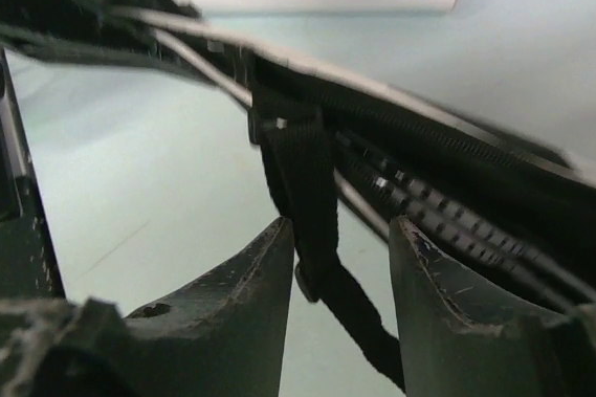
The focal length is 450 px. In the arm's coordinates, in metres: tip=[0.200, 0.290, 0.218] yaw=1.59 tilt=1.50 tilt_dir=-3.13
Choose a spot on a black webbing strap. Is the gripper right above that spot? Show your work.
Black webbing strap: at (289, 135)
Going straight down, the gripper lands at: (338, 226)
Offset right in the picture ≈ -0.016 m
Offset up in the picture ≈ 0.016 m
Picture right, in the arm's axes = (cos(yaw), sin(yaw)) = (cos(1.59), sin(1.59)) = (-0.019, 1.000)
Picture up, in the arm's axes = (-sin(yaw), cos(yaw)) = (-1.000, -0.019)
Move = offset right × picture right + offset up × picture up = -0.016 × (-0.019, 1.000) + 0.016 × (-1.000, -0.019) = (-0.016, -0.016) m
Goal = tip + move = (0.200, 0.290) + (-0.016, -0.016) = (0.184, 0.274) m
Length of the move = √((-0.016)² + (-0.016)²) = 0.023 m
Lined up (within 0.02 m)? 0.023 ≥ 0.02, so no
